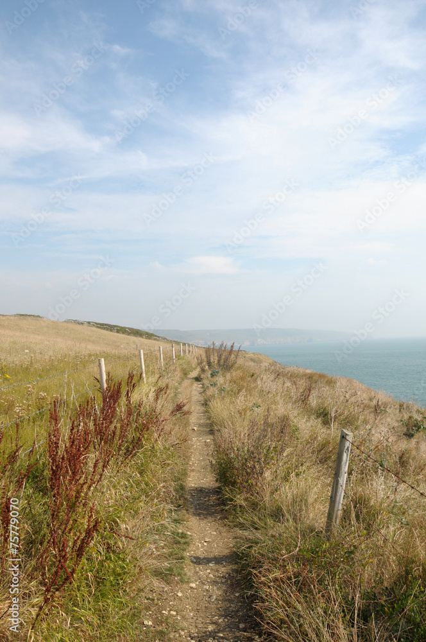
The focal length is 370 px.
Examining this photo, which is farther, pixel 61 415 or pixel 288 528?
pixel 61 415

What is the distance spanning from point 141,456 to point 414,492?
383 cm

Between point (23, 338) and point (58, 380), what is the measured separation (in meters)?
18.2

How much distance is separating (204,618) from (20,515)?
6.11ft

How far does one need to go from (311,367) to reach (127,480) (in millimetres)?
67055

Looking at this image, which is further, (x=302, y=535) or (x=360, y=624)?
(x=302, y=535)

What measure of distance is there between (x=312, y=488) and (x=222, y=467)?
6.24 feet

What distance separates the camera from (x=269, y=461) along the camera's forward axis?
208 inches

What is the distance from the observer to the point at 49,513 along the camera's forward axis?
314cm

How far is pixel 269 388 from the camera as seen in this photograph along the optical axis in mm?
11570

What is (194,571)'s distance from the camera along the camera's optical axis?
156 inches

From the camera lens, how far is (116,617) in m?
2.77

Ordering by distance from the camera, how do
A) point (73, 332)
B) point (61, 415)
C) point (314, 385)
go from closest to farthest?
1. point (61, 415)
2. point (314, 385)
3. point (73, 332)

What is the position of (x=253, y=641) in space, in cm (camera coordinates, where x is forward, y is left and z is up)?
(296, -32, -259)

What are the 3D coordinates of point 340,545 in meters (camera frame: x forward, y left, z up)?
(3.33, -1.16, -2.04)

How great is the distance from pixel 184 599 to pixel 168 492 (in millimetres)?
1755

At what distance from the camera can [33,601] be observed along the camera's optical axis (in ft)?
7.77

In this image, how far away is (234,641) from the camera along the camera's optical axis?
9.78 ft

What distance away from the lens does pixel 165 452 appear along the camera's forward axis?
5789mm

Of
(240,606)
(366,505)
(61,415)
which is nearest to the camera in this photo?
(240,606)

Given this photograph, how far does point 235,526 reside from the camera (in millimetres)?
4730

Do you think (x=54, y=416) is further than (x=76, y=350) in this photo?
No

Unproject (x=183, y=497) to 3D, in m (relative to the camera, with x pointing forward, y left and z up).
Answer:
(5.54, 0.45, -2.67)
